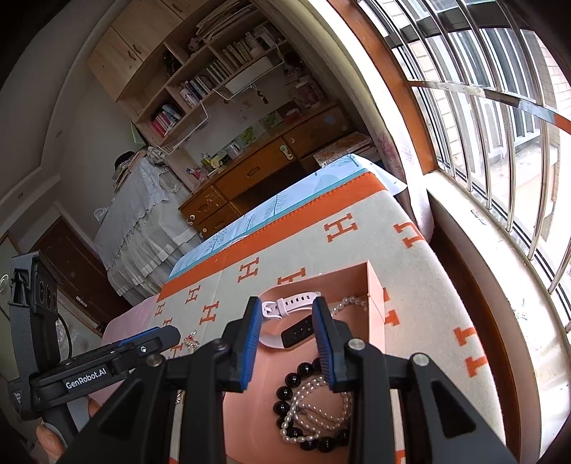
What is the distance between the camera and point x=147, y=314?
Options: 93 cm | 240 cm | 58 cm | 150 cm
-> 93 cm
What is the distance between the camera and point x=124, y=326?
Options: 59 cm | 32 cm | 108 cm
-> 108 cm
What is the distance between the camera and point x=206, y=236?
Options: 667 cm | 148 cm | 1415 cm | 314 cm
-> 148 cm
What is the distance between the camera and point x=230, y=341?
Options: 16 cm | 8 cm | 4 cm
-> 8 cm
What is the distance between the camera and point x=125, y=200?
Options: 282 cm | 145 cm | 549 cm | 75 cm
-> 145 cm
